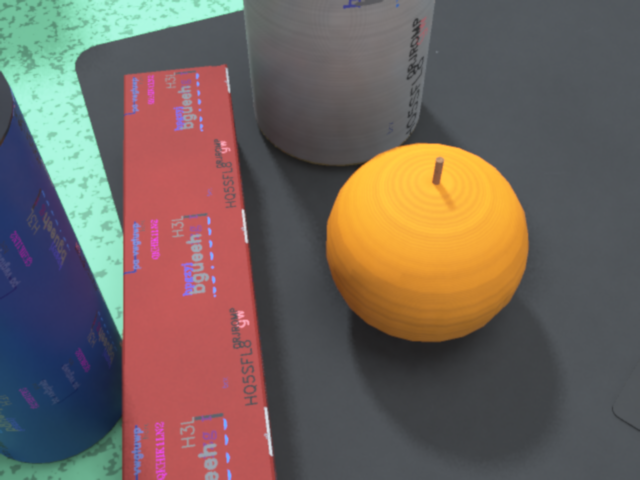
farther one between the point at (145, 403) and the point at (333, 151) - the point at (333, 151)
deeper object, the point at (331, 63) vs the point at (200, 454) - the point at (331, 63)
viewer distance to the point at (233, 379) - 22cm
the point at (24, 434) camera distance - 22cm
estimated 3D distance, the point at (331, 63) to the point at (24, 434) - 16cm
